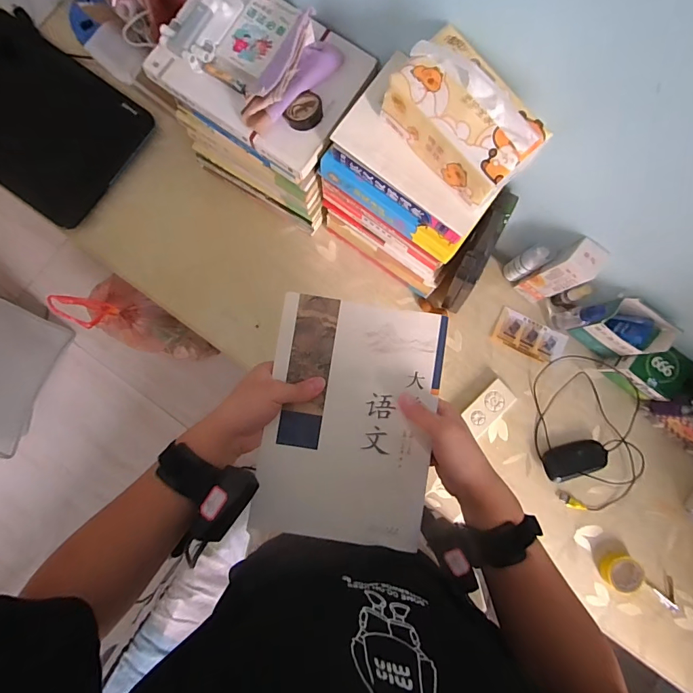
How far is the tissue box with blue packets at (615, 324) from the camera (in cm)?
66.5
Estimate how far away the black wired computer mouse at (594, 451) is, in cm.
69.4
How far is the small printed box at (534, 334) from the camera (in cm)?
72.9
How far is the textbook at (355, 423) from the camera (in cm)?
44.3
